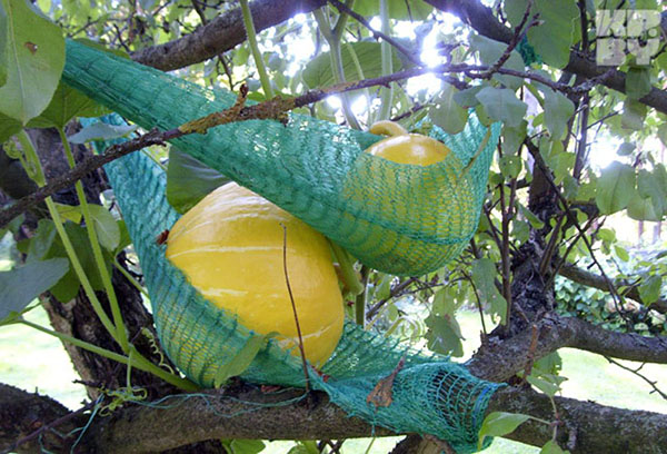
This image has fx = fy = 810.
How far does the camera sit from the yellow pumpkin at (256,267)? Round it.
=> 36 in
Which is nearer to the camera, would you say: the green mesh net bag at (314,165) or the green leaf at (349,66)?
=> the green mesh net bag
Looking at this photo, what's the depth of the point at (6,35)? Round it.
=> 28 in
Does the point at (666,178) fall at a range of less than 20 in from the camera?
=> no
From this vantage point, how far off is the point at (246,312)? Round it.
=> 36 in
Checking: how far is the point at (176,308) from the green leaf at (349,66)? Round it.
=> 21 in
The yellow pumpkin at (256,267) and the green mesh net bag at (314,165): distance? Round it.
=> 5 in
If you stretched a string from the point at (666,178) straight to the point at (246,312), how long would it be? Round it.
=> 25 in
